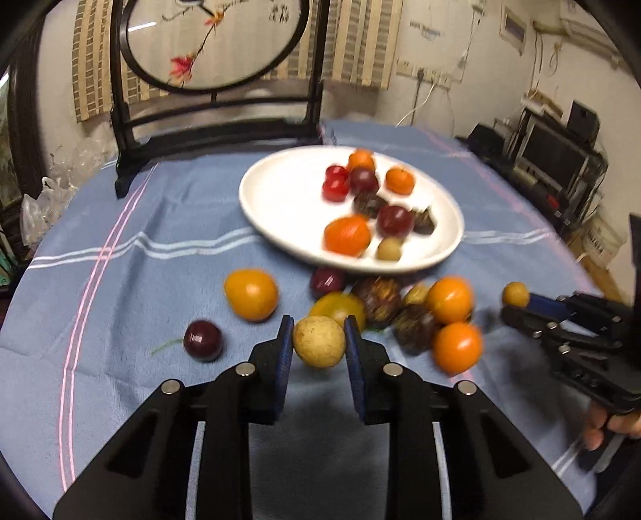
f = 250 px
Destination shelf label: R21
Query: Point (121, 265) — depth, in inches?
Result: 7.1 in.
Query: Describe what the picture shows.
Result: A black two-jawed gripper reaches toward small round fruits on a cloth-covered table, with a white plate of more fruit behind them and another gripper at the right.
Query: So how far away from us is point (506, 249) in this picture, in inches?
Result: 10.8 in.
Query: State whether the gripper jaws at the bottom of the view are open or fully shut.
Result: Open
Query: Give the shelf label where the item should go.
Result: The item should go to shelf R21.
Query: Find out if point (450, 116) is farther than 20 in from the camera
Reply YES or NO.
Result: YES.
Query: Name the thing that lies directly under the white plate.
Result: A blue striped tablecloth
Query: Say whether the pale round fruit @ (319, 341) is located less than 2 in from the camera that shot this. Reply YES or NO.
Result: NO.
